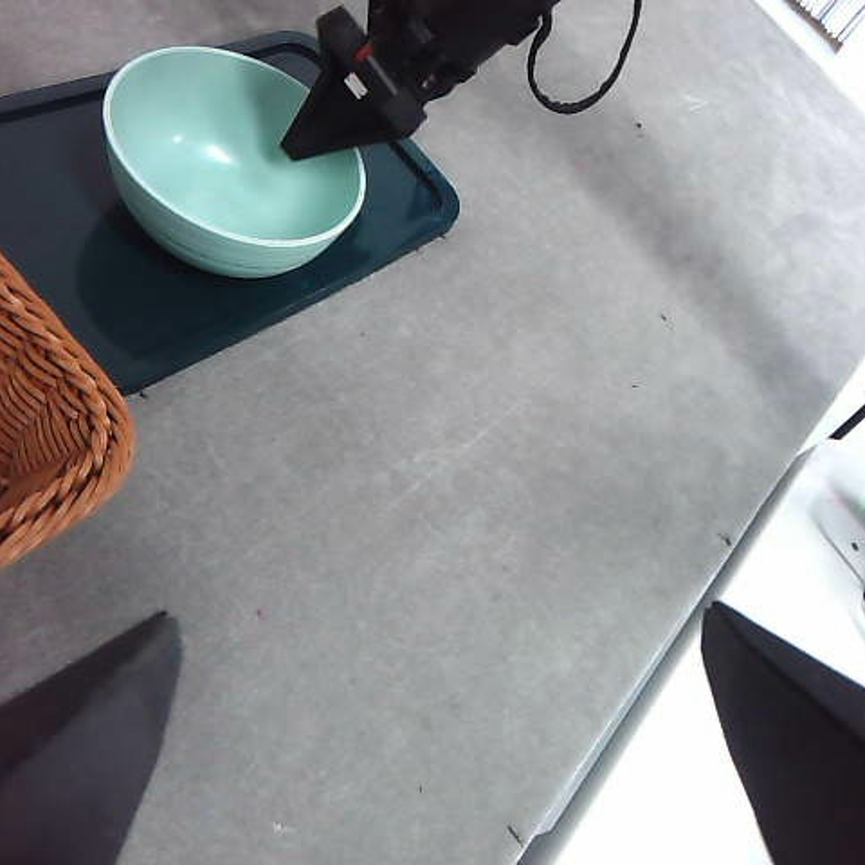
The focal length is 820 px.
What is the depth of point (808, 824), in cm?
9.3
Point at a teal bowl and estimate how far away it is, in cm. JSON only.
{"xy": [197, 118], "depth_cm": 41.9}
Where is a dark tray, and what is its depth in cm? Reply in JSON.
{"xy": [20, 157], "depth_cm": 39.2}
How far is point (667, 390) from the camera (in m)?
0.522
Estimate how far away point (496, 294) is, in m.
0.495
